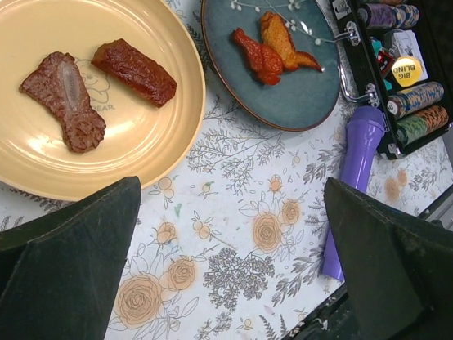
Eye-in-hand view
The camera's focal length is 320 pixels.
1. If I push the purple tube at x=366, y=123 from its right side, will it move away from the centre or toward the centre of the photo?
toward the centre
2. Which way should the wrist camera pan, right or left, to push the yellow plate at x=48, y=1 out of the image soonest?
right
3. If the hand sits mid-frame, which side of it, left or right, has more room to spare because of the yellow plate at x=48, y=1?
right
